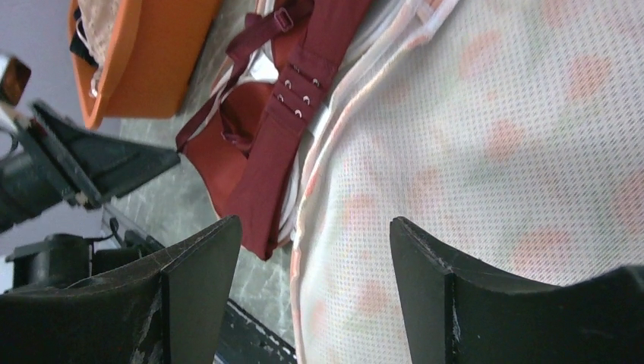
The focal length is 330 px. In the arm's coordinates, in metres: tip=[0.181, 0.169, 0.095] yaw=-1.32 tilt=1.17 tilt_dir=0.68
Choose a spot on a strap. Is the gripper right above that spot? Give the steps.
Strap: at (304, 80)
Going straight down, the gripper lands at: (414, 221)
Error right in the picture: about -0.054 m
Error up in the picture: about 0.097 m
Picture right, in the arm's axes = (cos(yaw), sin(yaw)) = (cos(-1.32), sin(-1.32)) = (0.248, -0.969)
Picture up, in the arm's axes = (-sin(yaw), cos(yaw)) = (0.969, 0.248)
Move = error right * picture right + error up * picture up = -0.054 * (0.248, -0.969) + 0.097 * (0.969, 0.248) = (0.081, 0.076) m
New position = tip + move = (0.181, 0.169) + (0.081, 0.076) = (0.262, 0.245) m
Distance to move = sqrt(0.081^2 + 0.076^2) = 0.111 m
Lined up (within 0.02 m)? 0.111 >= 0.02, so no
